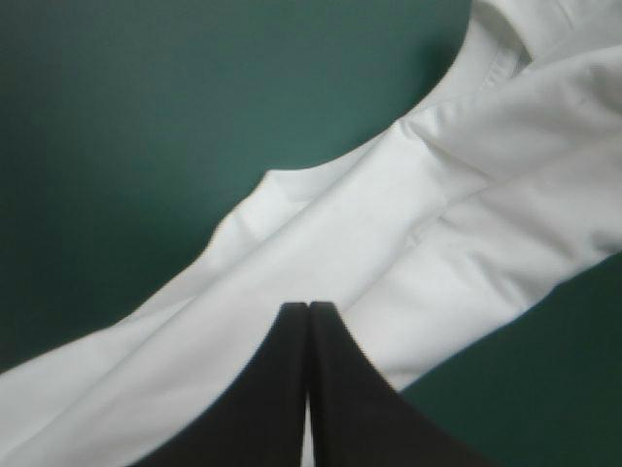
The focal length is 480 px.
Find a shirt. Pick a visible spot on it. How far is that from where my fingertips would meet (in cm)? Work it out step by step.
Where the fingertips would meet: at (313, 335), depth ≈ 12.0 cm
Shirt: at (389, 224), depth ≈ 23.8 cm
Ahead = object depth - fingertip depth = 23.8 - 12.0 = 11.8 cm
Right of the fingertips ≈ 3.9 cm
Down from the fingertips ≈ -2.4 cm
Straight-line distance = sqrt(ahead^2 + right^2 + down^2) = sqrt(11.8^2 + 3.9^2 + (-2.4)^2) = 12.7 cm
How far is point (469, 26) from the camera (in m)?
0.247
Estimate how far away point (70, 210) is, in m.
0.203
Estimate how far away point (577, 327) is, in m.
0.263
